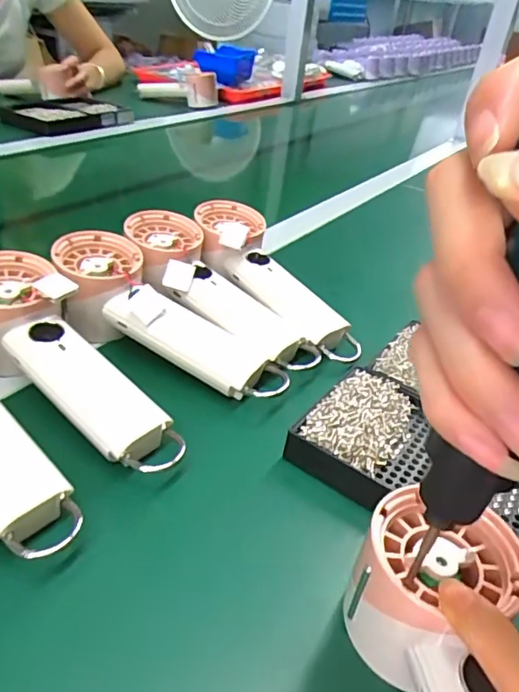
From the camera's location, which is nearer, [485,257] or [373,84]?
[485,257]

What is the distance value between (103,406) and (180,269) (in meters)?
0.138

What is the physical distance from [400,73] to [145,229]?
1837 mm

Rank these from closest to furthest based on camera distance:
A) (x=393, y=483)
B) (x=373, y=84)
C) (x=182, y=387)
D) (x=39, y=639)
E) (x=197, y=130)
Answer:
(x=39, y=639) → (x=393, y=483) → (x=182, y=387) → (x=197, y=130) → (x=373, y=84)

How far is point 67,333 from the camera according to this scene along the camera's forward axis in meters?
0.340

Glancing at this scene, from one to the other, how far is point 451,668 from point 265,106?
51.06 inches

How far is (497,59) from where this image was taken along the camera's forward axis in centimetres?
104.0

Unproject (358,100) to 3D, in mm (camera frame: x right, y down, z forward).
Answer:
(317, -789, 1691)

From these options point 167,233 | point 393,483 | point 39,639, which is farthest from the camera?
point 167,233

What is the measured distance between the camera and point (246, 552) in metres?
0.278

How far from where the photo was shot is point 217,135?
119.8 centimetres

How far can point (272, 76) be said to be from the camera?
4.660 feet

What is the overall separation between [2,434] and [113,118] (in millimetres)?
799

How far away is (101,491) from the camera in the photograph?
0.278 metres

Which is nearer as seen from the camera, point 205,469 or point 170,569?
point 170,569

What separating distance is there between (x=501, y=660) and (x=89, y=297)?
0.311 m

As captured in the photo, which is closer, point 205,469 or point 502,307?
point 502,307

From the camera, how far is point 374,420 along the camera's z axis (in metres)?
0.321

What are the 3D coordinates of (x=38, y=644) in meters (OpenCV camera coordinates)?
(-0.096, 0.130, 0.229)

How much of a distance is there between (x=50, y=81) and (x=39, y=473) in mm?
985

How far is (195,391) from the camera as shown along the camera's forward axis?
35.8 centimetres

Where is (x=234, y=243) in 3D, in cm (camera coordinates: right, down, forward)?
(-2.0, -8.3, 42.9)

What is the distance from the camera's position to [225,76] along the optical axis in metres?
1.278
